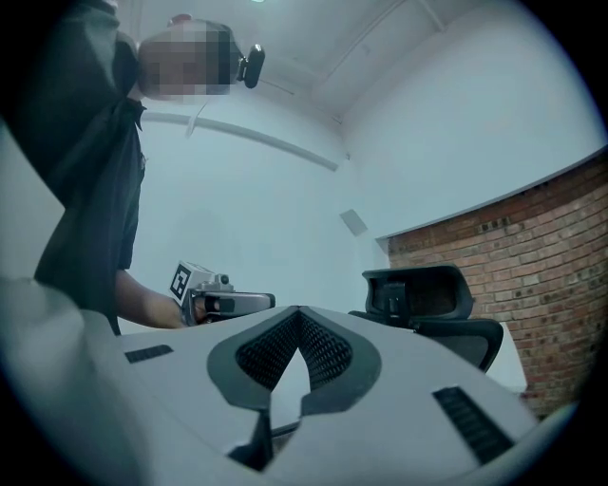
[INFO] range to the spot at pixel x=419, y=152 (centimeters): 79
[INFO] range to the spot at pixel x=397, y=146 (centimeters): 94
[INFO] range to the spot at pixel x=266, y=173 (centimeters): 94
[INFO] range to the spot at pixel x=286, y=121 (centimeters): 110
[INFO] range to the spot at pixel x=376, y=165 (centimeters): 111
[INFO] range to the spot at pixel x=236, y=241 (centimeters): 74
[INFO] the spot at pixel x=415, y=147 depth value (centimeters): 81
